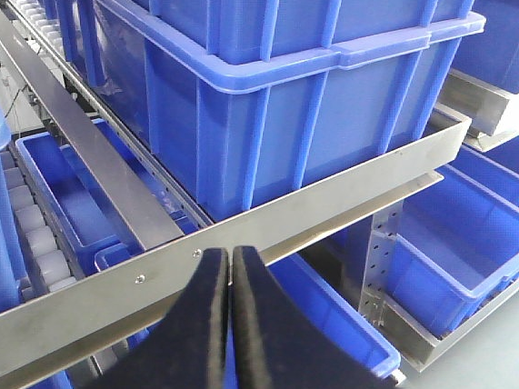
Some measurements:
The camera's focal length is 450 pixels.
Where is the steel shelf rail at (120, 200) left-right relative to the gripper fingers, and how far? Left 10.1 centimetres.
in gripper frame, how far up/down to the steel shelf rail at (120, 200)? Down 11.5 centimetres.
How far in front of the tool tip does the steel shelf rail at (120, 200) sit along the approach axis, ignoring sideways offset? 29.6 centimetres.
